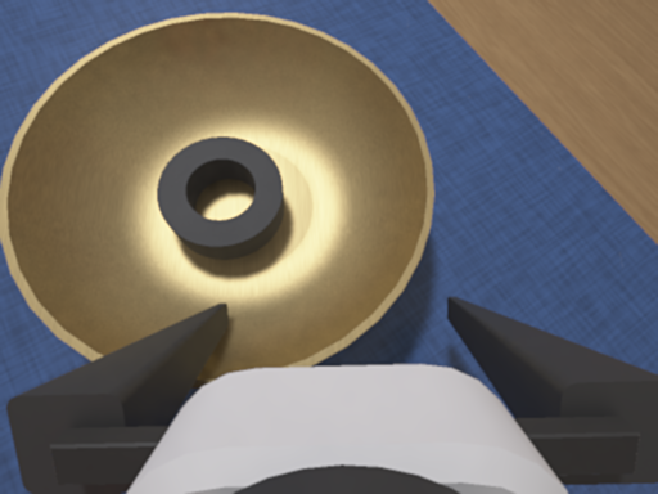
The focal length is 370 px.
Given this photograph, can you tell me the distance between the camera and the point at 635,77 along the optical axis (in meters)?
1.158

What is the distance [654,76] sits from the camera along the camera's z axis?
1.166 m

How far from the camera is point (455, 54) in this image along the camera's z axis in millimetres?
245

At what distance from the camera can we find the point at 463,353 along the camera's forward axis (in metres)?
0.179

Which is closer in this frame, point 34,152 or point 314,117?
point 34,152

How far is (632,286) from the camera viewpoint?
0.652 ft

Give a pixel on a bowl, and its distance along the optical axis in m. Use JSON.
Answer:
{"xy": [177, 97], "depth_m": 0.197}

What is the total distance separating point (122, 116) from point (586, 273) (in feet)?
0.830

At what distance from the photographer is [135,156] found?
189 millimetres

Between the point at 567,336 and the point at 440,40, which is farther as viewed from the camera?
the point at 440,40

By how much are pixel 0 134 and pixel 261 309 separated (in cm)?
17.2

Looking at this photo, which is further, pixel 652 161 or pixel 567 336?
pixel 652 161

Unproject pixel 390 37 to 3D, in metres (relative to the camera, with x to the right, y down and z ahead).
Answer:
(0.040, -0.138, 0.246)

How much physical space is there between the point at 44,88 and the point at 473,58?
0.857 feet

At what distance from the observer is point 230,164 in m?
0.183

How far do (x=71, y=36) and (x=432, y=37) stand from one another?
0.226 metres

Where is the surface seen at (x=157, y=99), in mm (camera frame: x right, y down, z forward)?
(-89, -76, 193)

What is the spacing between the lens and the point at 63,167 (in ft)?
0.547
